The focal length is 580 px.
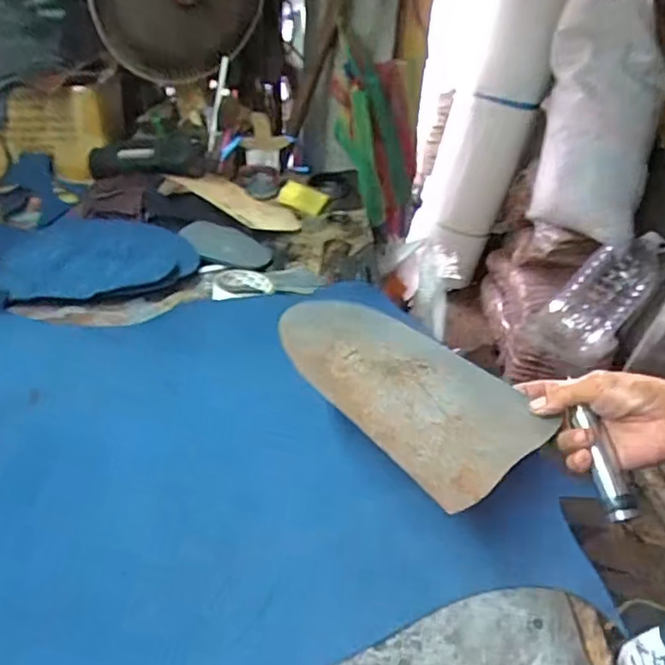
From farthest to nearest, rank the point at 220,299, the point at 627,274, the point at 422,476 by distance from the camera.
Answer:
1. the point at 627,274
2. the point at 220,299
3. the point at 422,476

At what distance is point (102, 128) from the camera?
1.098 meters

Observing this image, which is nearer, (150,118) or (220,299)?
(220,299)

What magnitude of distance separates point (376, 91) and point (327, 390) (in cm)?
75.9

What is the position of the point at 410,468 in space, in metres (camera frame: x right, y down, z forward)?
(0.060, 0.106, 0.450)

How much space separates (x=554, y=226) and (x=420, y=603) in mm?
1684

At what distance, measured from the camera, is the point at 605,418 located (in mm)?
494

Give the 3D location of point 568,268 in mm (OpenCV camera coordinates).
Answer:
(814, -220, 1997)

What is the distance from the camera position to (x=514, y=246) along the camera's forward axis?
213.6 centimetres

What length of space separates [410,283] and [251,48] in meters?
0.744

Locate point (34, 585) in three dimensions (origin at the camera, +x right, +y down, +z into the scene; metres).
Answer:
(-0.257, 0.218, 0.500)

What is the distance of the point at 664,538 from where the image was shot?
153.1 centimetres

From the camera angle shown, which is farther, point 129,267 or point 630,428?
point 129,267

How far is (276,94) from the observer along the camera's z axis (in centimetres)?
168.5

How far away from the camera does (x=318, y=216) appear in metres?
1.075

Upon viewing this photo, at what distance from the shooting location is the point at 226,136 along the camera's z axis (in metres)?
1.089

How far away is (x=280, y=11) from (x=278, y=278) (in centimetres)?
100.7

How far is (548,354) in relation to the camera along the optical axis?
1.728 m

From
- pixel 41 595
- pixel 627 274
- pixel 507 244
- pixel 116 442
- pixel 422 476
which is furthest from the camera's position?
pixel 507 244

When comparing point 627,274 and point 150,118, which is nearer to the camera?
point 150,118

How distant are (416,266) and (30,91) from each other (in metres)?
0.781

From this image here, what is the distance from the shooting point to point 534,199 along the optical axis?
1.920 meters

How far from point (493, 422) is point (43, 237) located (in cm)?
74.8
